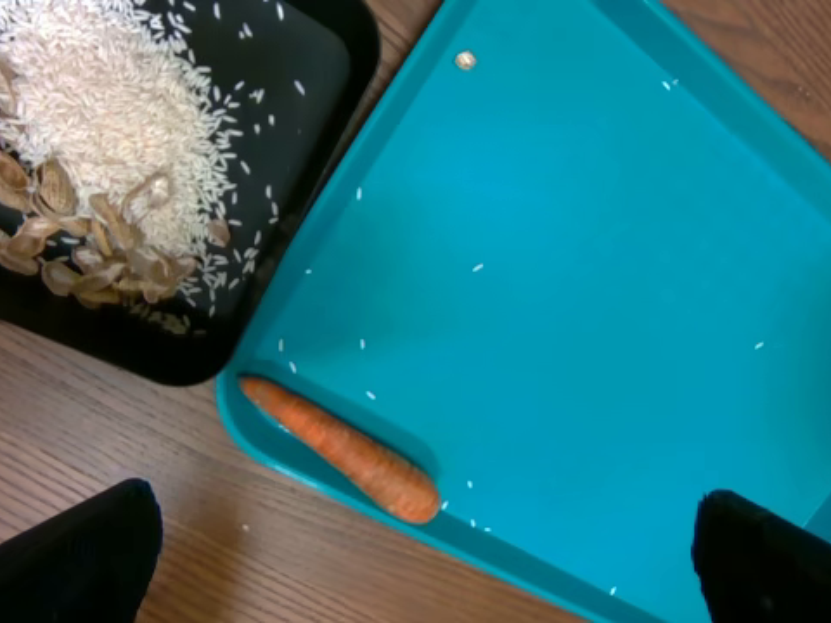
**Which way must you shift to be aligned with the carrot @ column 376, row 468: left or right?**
The answer is left.

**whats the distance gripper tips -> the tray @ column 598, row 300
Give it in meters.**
It's 0.244 m.

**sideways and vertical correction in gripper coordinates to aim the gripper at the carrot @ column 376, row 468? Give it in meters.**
Move 0.027 m to the left and 0.129 m down.

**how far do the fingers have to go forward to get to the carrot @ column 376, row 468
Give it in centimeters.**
Looks like 15.6 cm.

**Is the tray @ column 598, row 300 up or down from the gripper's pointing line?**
To aim directly at the tray @ column 598, row 300, the end effector must shift, in its own frame, down.

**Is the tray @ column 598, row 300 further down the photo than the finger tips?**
No.

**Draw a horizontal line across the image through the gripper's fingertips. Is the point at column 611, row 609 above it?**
No.

